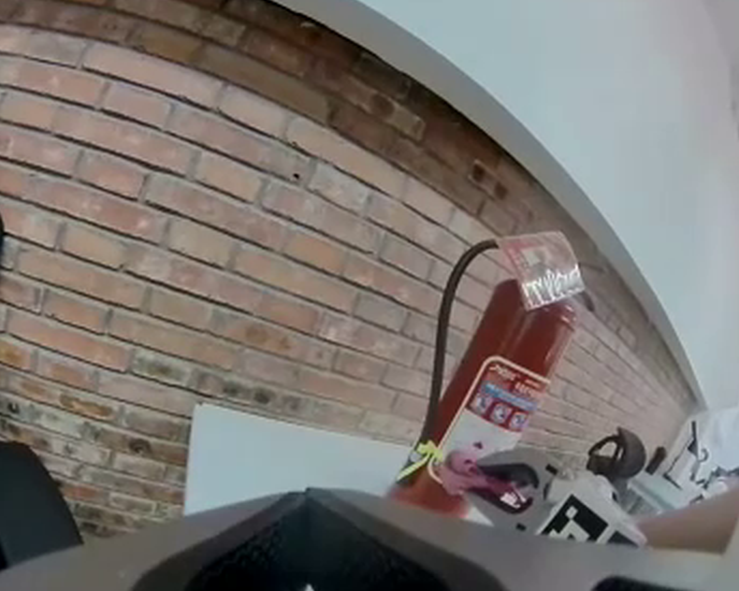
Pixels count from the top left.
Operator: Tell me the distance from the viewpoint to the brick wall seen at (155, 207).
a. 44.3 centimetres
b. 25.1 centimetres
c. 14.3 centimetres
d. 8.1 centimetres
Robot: a. 44.3 centimetres
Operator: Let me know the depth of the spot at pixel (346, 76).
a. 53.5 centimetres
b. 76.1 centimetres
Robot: a. 53.5 centimetres
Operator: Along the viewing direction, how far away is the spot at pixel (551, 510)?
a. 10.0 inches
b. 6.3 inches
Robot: a. 10.0 inches
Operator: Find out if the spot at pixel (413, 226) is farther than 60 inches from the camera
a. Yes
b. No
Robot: b. No
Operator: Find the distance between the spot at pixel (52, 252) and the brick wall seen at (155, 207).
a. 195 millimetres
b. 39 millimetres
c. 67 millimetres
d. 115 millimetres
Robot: a. 195 millimetres
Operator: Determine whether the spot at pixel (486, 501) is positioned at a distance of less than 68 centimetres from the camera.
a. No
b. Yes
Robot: b. Yes
